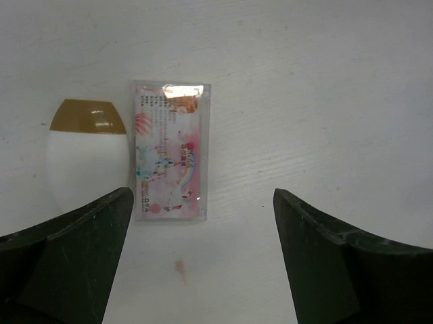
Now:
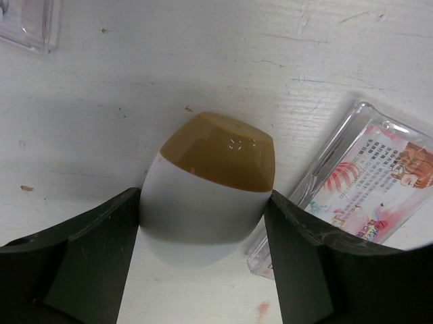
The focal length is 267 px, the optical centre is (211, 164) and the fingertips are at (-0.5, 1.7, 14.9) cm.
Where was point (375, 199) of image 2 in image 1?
[173, 129]
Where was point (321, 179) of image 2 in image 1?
[133, 130]
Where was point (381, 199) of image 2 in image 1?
[176, 128]
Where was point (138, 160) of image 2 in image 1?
[27, 169]
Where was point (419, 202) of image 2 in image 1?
[200, 121]
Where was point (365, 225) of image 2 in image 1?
[180, 150]
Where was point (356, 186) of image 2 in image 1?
[155, 126]
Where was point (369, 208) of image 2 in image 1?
[174, 137]
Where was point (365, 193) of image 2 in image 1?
[163, 128]
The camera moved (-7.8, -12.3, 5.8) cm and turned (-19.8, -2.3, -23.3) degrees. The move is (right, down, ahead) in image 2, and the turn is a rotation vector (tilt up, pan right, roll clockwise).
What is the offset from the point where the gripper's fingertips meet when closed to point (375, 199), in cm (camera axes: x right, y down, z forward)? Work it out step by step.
In image 1: (173, 129)
Lens distortion: small
Corrected for the turn = (173, 129) rotated by (19.8, 2.3, 23.3) degrees = (219, 17)
Parallax in y = 17 - 199 = -182 px
Pixels from centre = 17 - 164 = -147 px
Depth = (focal length * move down - pixels from centre * move ahead) / parallax = (267 * (-12.3) - (-147) * 5.8) / (-182) = (-3284.1 - (-852.6)) / (-182) = -2431.5 / (-182) = 13.4 cm
Right of the camera ~ 8.4 cm
Down from the camera ~ 1.8 cm
From the fingertips = (right, down, depth) - fingertips = (8.4, 1.8, 13.4) - (-0.5, 1.7, 14.9) = (8.9, 0.1, -1.5) cm
Would the fingertips close on that exact spot? no
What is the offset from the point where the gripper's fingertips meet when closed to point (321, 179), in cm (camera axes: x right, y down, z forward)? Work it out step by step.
In image 1: (133, 130)
Lens distortion: small
Corrected for the turn = (133, 130) rotated by (19.8, 2.3, 23.3) degrees = (177, 0)
Parallax in y = 0 - 179 = -179 px
Pixels from centre = 0 - 164 = -164 px
Depth = (focal length * move down - pixels from centre * move ahead) / parallax = (267 * (-12.3) - (-164) * 5.8) / (-179) = (-3284.1 - (-951.2)) / (-179) = -2332.9 / (-179) = 13.0 cm
Right of the camera = (x - centre x) * depth / focal length = (321 - 211) * 13.0 / 267 = 5.4 cm
Down from the camera = (y - centre y) * depth / focal length = (179 - 164) * 13.0 / 267 = 0.7 cm
From the fingertips = (right, down, depth) - fingertips = (5.4, 0.7, 13.0) - (-0.5, 1.7, 14.9) = (5.9, -1.0, -1.9) cm
Would the fingertips close on that exact spot? no
